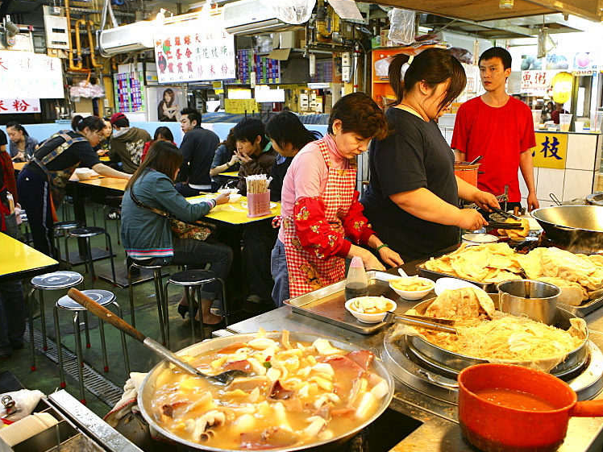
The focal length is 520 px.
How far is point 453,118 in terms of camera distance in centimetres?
870

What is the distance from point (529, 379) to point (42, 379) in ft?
12.3

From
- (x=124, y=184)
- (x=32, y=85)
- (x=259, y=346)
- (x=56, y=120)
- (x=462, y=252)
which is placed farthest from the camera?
(x=56, y=120)

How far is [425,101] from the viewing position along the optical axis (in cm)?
260

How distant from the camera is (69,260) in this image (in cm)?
700

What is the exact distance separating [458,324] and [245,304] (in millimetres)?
3757

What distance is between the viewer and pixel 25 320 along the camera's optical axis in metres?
4.60

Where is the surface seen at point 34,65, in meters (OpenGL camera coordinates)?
(-5.05, 3.04, -10.30)

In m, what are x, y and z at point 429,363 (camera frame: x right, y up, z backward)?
(0.35, -0.38, -1.41)

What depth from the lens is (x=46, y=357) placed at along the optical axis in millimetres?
4332

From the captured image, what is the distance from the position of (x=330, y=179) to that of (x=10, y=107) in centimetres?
984

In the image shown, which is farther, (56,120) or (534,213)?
(56,120)

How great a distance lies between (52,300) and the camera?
562 cm

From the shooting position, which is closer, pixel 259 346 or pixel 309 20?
pixel 259 346

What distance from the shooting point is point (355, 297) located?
1897 mm

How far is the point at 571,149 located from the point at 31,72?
9647 millimetres

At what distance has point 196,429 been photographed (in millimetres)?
1075

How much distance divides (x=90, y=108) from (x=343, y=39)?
348 inches

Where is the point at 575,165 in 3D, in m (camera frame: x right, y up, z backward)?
(4.01, 0.88, -7.43)

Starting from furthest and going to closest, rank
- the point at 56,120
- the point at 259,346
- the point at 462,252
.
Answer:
the point at 56,120 → the point at 462,252 → the point at 259,346

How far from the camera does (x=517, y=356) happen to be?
4.31 feet

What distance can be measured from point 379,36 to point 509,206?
15.1 ft

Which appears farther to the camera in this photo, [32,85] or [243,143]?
[32,85]
